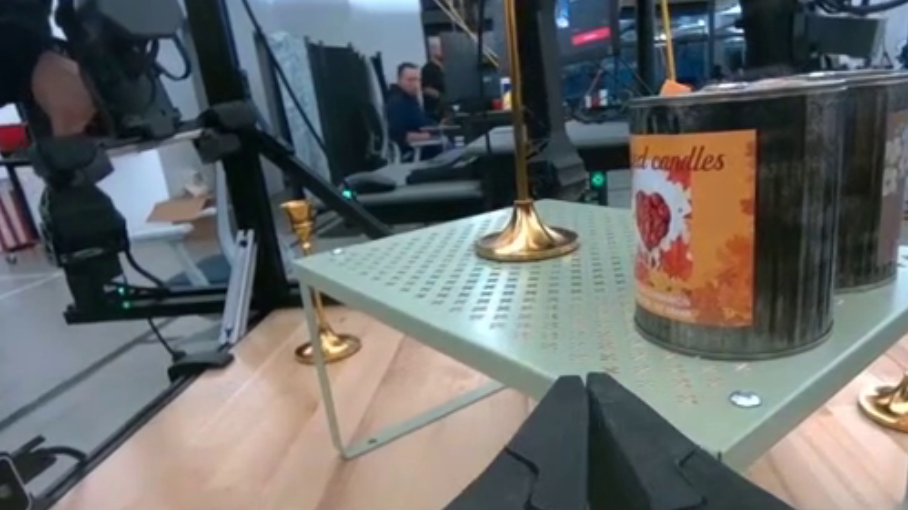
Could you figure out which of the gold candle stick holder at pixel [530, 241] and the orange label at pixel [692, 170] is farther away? the gold candle stick holder
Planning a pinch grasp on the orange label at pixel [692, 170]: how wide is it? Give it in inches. 1.7 inches
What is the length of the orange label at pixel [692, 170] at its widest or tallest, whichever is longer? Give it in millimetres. 63 millimetres
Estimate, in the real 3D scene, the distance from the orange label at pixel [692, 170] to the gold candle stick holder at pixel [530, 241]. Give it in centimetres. 17.2 centimetres
